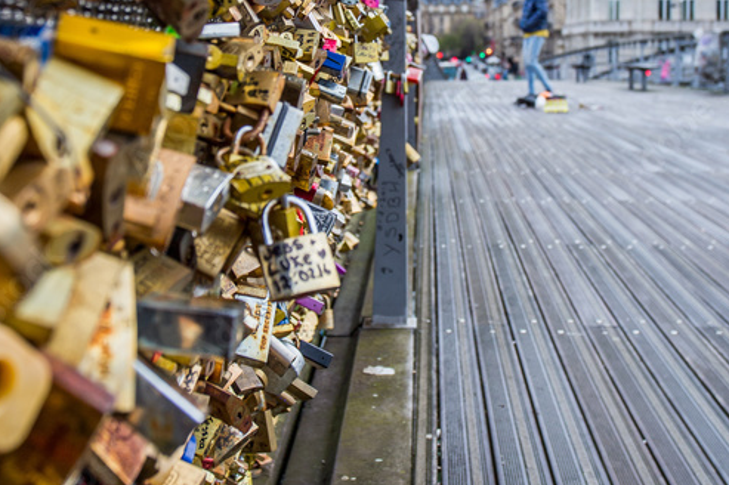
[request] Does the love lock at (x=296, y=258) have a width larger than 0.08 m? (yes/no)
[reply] No
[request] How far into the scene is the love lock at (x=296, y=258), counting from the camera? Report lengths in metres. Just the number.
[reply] 0.73
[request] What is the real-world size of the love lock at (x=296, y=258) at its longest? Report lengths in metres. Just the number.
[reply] 0.07
